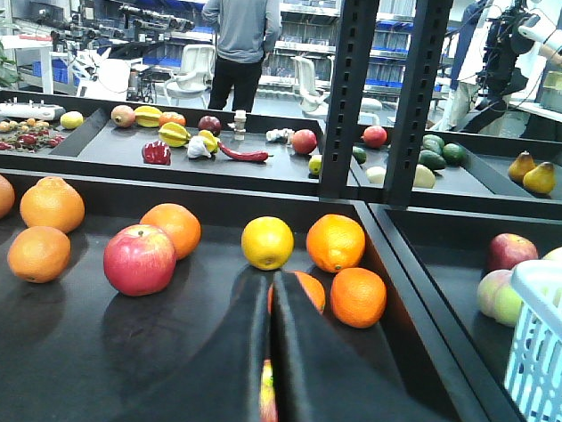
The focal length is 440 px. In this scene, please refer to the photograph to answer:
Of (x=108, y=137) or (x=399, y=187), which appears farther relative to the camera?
(x=108, y=137)

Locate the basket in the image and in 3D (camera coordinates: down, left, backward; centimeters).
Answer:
(541, 346), at (12.7, -24.4, -43.0)

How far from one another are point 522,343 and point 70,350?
47.9 cm

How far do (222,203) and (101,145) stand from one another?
0.62 m

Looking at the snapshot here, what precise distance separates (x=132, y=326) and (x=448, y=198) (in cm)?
67.5

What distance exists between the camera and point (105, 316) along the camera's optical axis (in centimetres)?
55.7

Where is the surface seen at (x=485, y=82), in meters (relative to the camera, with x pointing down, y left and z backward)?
(-0.703, -1.115, -2.429)

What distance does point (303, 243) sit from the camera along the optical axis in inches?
32.11

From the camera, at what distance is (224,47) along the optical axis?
300.0cm

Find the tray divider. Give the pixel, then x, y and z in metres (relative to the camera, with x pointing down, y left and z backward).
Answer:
(423, 302), at (0.110, -0.172, -0.547)

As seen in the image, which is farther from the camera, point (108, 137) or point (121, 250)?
point (108, 137)

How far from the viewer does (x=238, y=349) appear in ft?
0.26

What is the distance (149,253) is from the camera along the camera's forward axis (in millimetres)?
573

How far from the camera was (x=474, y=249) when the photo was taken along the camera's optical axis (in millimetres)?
863

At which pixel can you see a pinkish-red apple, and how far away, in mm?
(139, 258), 566 mm

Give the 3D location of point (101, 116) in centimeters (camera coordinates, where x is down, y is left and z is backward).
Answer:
(-32.0, 60.7, -147.1)

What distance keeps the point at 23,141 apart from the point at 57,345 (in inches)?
33.10

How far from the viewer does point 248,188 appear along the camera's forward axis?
927 millimetres

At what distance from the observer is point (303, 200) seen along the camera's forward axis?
2.727ft

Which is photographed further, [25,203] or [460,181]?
[460,181]
